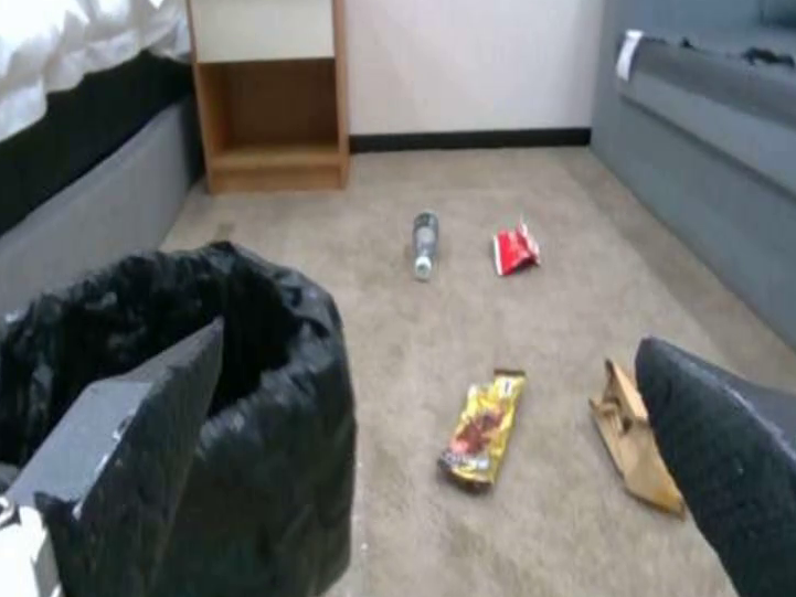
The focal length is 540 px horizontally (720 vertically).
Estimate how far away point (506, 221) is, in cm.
135.6
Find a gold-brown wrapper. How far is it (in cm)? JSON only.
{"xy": [486, 428], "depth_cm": 74.6}
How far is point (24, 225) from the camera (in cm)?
84.7
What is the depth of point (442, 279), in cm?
112.3
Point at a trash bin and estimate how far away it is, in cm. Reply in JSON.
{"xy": [257, 487], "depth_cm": 34.1}
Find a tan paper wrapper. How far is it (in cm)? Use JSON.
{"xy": [635, 448], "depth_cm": 67.1}
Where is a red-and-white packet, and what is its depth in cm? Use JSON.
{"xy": [516, 249], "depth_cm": 115.1}
